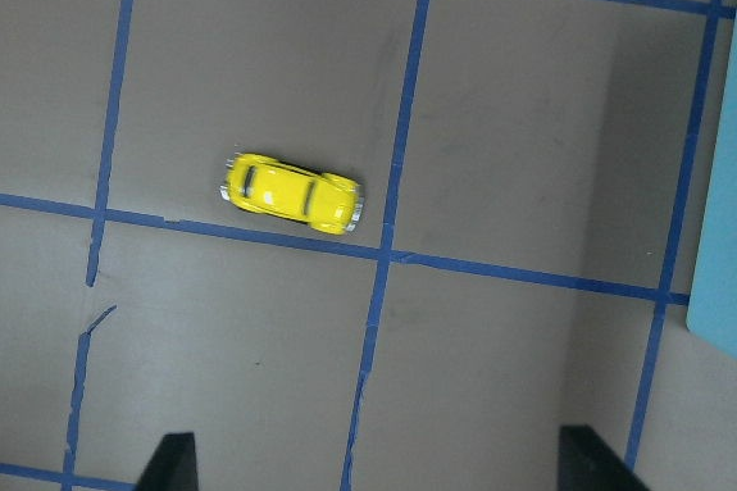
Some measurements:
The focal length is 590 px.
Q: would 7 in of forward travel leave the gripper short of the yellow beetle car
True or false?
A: True
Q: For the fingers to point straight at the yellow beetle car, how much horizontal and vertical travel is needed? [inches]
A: You'd go 2.6 in to the left and 2.4 in up.
